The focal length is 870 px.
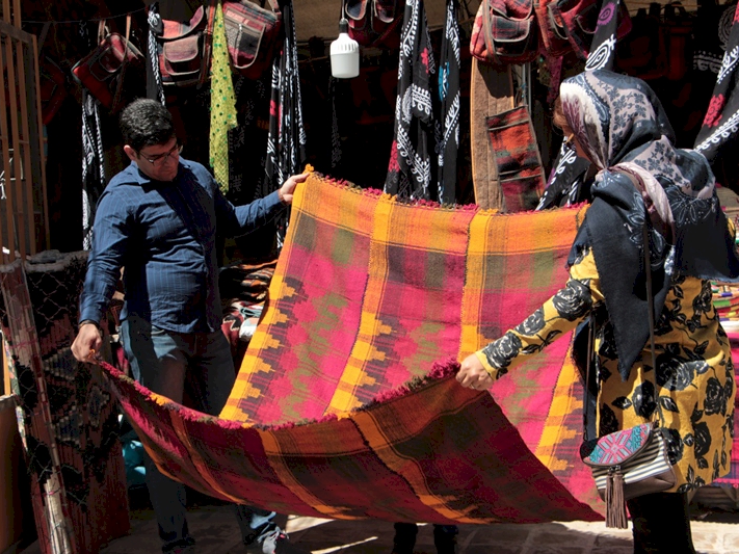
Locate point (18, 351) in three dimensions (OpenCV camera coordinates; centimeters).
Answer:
(-134, 28, 331)

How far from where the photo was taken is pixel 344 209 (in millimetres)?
3341

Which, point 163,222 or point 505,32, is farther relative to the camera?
point 505,32

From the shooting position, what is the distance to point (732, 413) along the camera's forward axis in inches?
84.5

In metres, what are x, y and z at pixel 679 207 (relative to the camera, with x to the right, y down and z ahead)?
(0.69, -0.16, 1.97)

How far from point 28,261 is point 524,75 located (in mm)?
2214

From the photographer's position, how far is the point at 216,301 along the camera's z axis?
3.16 m

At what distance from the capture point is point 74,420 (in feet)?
11.3

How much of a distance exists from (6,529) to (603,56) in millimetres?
2927

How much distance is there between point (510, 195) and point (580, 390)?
121cm

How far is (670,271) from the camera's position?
76.2 inches

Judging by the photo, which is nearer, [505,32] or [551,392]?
[551,392]

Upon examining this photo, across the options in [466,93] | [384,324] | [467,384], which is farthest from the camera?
[466,93]

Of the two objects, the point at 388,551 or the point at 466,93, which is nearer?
the point at 388,551

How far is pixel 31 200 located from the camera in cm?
365

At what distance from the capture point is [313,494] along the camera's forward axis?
8.00 ft

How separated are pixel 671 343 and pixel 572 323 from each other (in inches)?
9.9

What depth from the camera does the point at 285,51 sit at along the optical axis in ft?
13.5

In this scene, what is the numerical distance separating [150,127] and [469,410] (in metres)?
1.50

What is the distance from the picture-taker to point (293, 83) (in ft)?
13.5

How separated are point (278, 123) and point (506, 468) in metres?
2.39

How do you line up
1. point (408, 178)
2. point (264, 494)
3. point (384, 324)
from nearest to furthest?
point (264, 494), point (384, 324), point (408, 178)

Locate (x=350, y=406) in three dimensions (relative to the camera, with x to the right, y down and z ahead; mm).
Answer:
(-67, 467, 3138)
